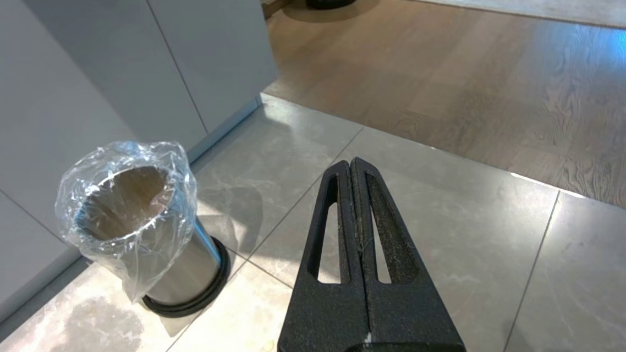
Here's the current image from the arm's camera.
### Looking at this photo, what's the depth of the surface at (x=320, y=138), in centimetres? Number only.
115.4

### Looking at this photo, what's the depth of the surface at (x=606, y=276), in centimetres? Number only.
72.0

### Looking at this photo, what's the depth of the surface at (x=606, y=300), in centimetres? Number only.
68.8

